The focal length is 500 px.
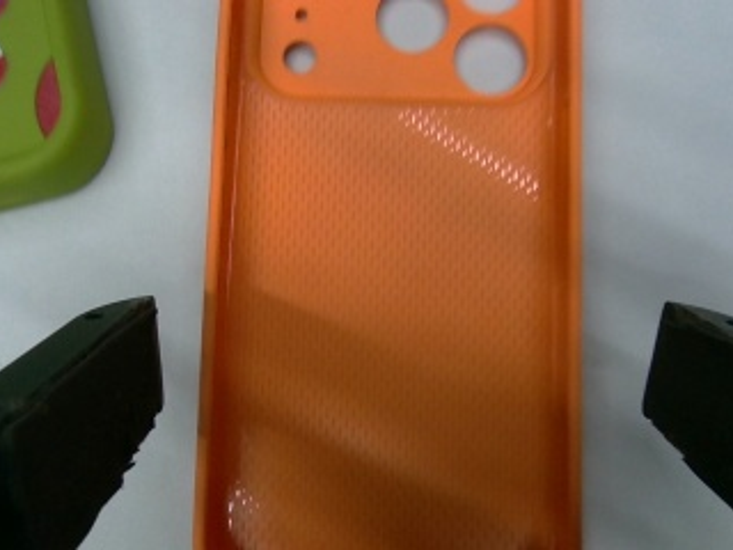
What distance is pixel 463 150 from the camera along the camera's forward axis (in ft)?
0.357

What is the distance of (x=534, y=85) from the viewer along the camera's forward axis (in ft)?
0.360

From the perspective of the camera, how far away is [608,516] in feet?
0.334

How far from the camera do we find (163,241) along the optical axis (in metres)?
0.109

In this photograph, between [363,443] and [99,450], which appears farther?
[363,443]

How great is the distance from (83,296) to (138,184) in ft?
0.091

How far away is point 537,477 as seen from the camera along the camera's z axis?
0.102 meters

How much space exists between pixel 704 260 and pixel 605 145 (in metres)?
0.032

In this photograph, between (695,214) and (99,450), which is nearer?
(99,450)

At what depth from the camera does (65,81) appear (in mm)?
101

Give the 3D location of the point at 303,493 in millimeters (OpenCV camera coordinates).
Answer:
(-13, 46, 103)

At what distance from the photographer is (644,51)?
0.360ft

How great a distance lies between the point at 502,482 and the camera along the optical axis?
10.2 cm

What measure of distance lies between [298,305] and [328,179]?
0.092 ft

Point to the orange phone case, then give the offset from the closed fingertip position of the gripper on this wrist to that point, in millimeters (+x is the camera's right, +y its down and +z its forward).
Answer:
(388, 299), offset (-1, -1, -7)

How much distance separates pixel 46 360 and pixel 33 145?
6.1 centimetres

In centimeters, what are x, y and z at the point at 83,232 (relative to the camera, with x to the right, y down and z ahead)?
(-6.3, -1.0, 10.9)
